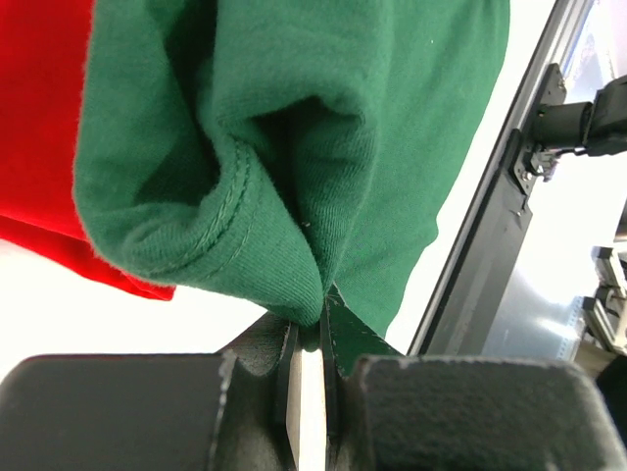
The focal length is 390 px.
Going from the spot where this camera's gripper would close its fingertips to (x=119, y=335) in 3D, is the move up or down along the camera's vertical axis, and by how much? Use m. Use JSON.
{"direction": "down", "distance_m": 0.041}

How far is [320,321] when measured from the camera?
0.10m

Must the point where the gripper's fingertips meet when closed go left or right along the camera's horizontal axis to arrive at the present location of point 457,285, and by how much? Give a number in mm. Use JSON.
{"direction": "right", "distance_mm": 181}

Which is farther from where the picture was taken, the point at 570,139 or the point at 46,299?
the point at 570,139

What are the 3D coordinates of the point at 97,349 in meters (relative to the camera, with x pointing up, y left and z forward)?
(-0.065, 0.133, 0.231)

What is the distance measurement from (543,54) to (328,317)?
64.1 centimetres

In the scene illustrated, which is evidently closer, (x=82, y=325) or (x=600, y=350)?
(x=82, y=325)

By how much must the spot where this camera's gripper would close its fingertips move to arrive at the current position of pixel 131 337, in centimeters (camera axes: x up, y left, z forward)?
(-4.4, 11.6, 9.4)

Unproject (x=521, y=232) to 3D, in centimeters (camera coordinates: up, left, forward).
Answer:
(1.5, -31.5, 58.5)

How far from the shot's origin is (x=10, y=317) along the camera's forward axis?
0.20 m

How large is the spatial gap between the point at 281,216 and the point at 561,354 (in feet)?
2.95

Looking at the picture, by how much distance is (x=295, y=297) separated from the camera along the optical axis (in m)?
0.10

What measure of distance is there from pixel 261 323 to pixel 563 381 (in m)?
0.07

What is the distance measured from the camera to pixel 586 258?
80.8 cm

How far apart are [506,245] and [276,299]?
0.55 m

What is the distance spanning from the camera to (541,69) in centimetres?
56.3

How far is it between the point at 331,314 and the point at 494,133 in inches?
19.22

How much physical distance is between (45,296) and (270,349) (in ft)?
0.63

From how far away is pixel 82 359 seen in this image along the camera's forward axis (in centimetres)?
3.4

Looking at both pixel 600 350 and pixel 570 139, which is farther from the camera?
pixel 600 350

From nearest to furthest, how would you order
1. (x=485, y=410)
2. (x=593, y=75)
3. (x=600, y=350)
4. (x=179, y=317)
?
(x=485, y=410) < (x=179, y=317) < (x=593, y=75) < (x=600, y=350)

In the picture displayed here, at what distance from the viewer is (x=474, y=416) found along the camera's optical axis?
0.03 meters

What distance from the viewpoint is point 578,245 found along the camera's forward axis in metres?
0.77

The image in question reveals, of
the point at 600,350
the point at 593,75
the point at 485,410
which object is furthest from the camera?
the point at 600,350

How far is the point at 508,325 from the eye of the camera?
1.975ft

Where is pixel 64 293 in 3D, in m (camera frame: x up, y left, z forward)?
(-0.030, 0.143, 0.216)

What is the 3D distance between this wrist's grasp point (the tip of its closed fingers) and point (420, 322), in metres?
0.34
